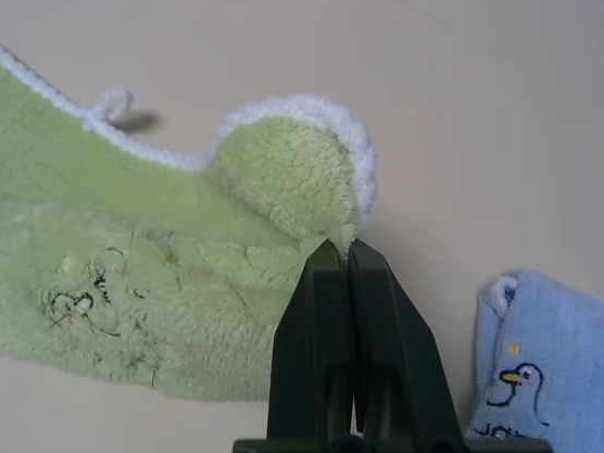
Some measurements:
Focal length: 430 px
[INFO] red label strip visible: no
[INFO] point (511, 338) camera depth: 22 cm
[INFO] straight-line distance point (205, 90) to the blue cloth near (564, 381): 28 cm
